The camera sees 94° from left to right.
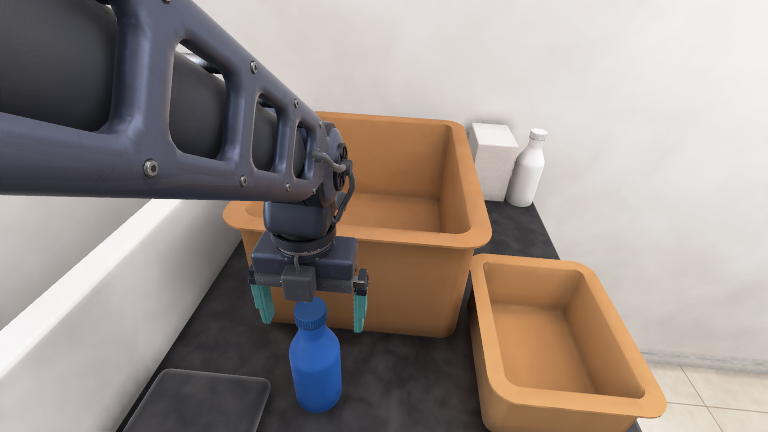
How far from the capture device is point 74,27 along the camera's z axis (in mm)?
92

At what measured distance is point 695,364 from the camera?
165.9 centimetres

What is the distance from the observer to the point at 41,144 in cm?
7.7

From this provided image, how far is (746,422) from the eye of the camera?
1.471 meters

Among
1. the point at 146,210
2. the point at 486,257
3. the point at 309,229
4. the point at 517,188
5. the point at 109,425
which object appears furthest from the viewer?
the point at 517,188

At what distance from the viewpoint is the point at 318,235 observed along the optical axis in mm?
354

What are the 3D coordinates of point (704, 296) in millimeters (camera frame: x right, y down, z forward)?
(1274, 320, 1435)

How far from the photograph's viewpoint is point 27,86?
8.4cm

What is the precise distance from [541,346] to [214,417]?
0.549m

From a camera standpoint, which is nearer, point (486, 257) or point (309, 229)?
point (309, 229)

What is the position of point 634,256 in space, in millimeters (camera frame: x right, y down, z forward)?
(938, 152, 1352)

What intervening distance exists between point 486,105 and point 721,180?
2.640 feet

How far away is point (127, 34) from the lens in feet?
0.328

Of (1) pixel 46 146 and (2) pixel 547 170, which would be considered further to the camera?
(2) pixel 547 170

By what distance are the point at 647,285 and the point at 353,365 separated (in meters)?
1.359

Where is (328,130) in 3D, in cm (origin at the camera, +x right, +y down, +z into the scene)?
(-5.0, -7.7, 32.4)

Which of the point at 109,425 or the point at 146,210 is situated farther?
the point at 146,210

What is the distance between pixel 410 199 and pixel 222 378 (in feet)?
2.145

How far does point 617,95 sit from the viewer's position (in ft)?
3.392

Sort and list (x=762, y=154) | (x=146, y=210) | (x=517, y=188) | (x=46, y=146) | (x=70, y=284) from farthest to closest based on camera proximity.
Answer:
(x=762, y=154) > (x=517, y=188) > (x=146, y=210) > (x=70, y=284) > (x=46, y=146)

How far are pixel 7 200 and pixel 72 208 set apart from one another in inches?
6.56

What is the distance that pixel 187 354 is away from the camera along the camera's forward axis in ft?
2.050

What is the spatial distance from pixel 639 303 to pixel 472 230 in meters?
1.351
